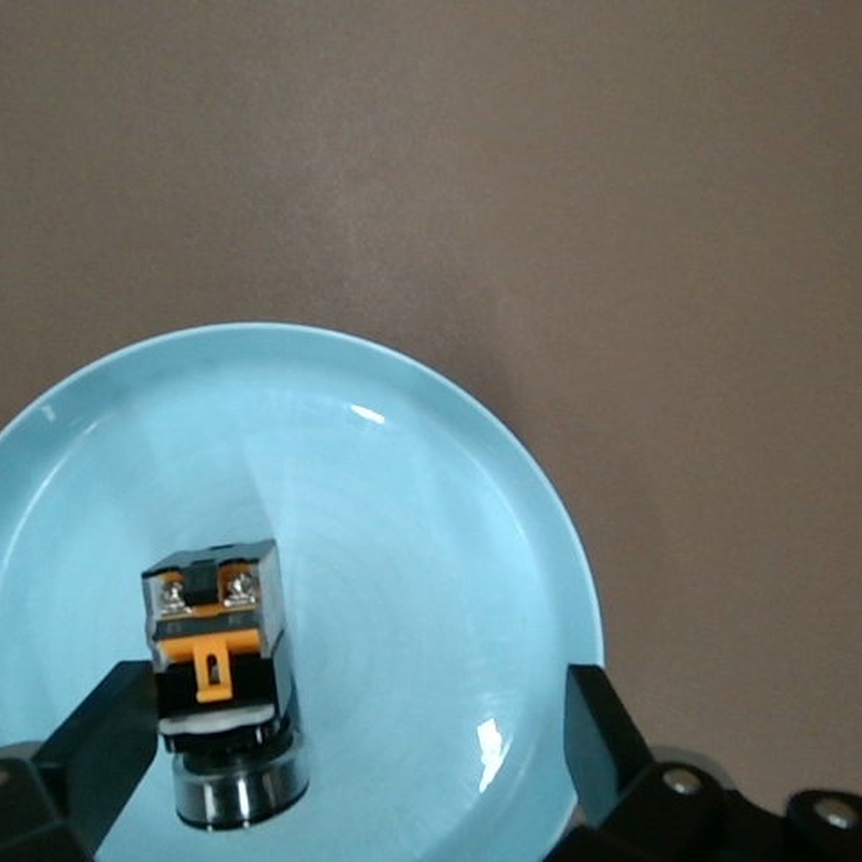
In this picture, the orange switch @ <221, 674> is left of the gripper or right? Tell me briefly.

Confirmed: left.

